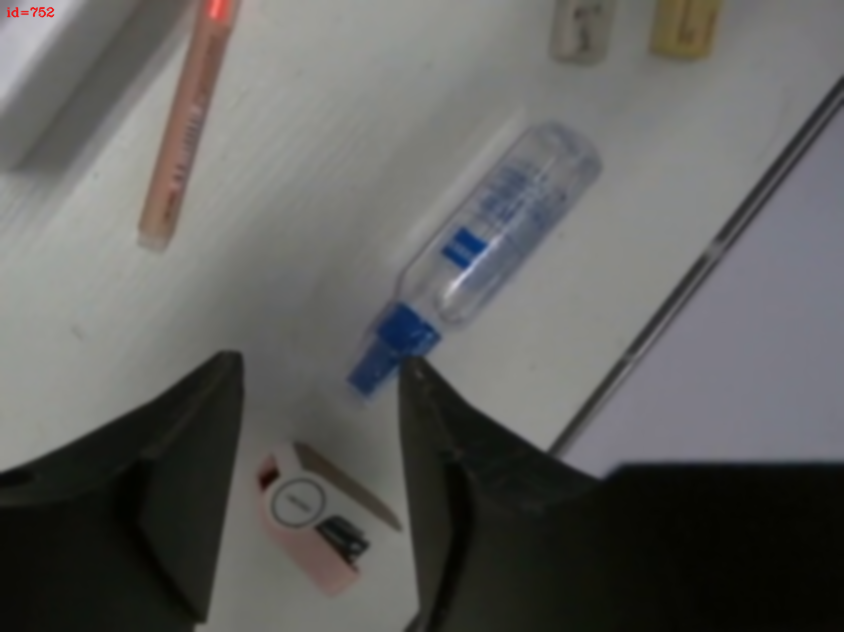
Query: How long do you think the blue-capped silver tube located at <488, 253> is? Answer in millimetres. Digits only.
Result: 130
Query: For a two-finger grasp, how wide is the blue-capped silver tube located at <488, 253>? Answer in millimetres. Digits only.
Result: 32
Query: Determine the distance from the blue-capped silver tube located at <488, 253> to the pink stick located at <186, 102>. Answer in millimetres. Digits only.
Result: 120
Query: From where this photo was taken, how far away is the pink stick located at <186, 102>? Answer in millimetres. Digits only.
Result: 211
